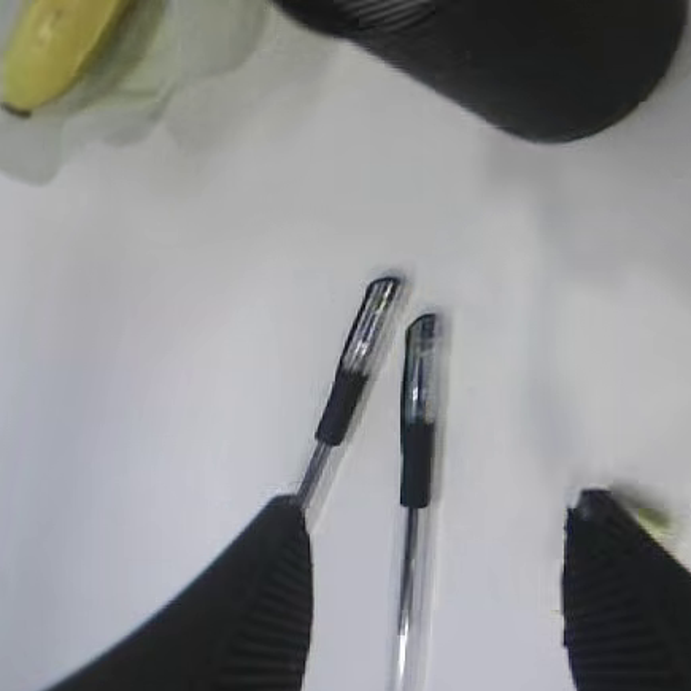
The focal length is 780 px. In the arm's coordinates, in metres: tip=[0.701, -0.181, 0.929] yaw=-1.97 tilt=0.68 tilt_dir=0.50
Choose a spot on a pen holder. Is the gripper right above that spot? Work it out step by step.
Pen holder: at (553, 70)
Spot straight below the gripper: (664, 423)
Error right in the picture ≈ -0.015 m
Error up in the picture ≈ 0.095 m
Picture right, in the arm's axes = (cos(yaw), sin(yaw)) = (cos(-1.97), sin(-1.97)) = (-0.389, -0.921)
Picture up, in the arm's axes = (-sin(yaw), cos(yaw)) = (0.921, -0.389)
Move = error right * picture right + error up * picture up = -0.015 * (-0.389, -0.921) + 0.095 * (0.921, -0.389) = (0.093, -0.023) m
New position = tip + move = (0.701, -0.181) + (0.093, -0.023) = (0.794, -0.204) m
Length of the move = sqrt(0.093^2 + (-0.023)^2) = 0.096 m
Lined up (within 0.02 m)? 0.096 >= 0.02, so no
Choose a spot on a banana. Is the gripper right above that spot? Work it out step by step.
Banana: at (59, 35)
Spot straight below the gripper: (664, 423)
Error right in the picture ≈ -0.246 m
Error up in the picture ≈ 0.154 m
Picture right, in the arm's axes = (cos(yaw), sin(yaw)) = (cos(-1.97), sin(-1.97)) = (-0.389, -0.921)
Picture up, in the arm's axes = (-sin(yaw), cos(yaw)) = (0.921, -0.389)
Move = error right * picture right + error up * picture up = -0.246 * (-0.389, -0.921) + 0.154 * (0.921, -0.389) = (0.238, 0.167) m
New position = tip + move = (0.701, -0.181) + (0.238, 0.167) = (0.939, -0.014) m
Length of the move = sqrt(0.238^2 + 0.167^2) = 0.291 m
Lined up (within 0.02 m)? 0.291 >= 0.02, so no
